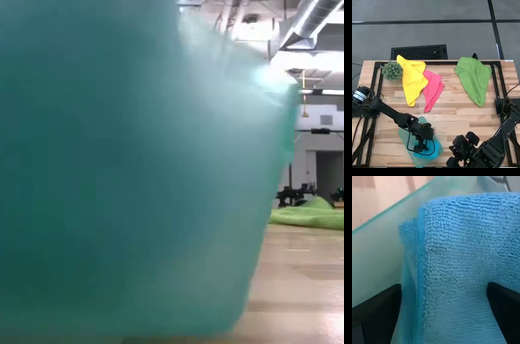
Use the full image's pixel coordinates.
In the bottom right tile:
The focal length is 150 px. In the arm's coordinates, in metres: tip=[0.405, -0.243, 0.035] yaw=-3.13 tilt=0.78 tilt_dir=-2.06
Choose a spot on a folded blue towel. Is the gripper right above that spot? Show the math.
Folded blue towel: at (480, 266)
Spot straight below the gripper: (443, 290)
Gap right in the picture ≈ 0.014 m
Gap up in the picture ≈ 0.013 m
Picture right, in the arm's axes = (cos(yaw), sin(yaw)) = (cos(-3.13), sin(-3.13)) = (-1.000, -0.012)
Picture up, in the arm's axes = (-sin(yaw), cos(yaw)) = (0.012, -1.000)
Move = gap right × picture right + gap up × picture up = 0.014 × (-1.000, -0.012) + 0.013 × (0.012, -1.000) = (-0.014, -0.013) m
Goal = tip + move = (0.405, -0.243) + (-0.014, -0.013) = (0.391, -0.256) m
Length of the move = √((-0.014)² + (-0.013)²) = 0.019 m
Lined up (within 0.02 m)? 0.019 < 0.02, so yes
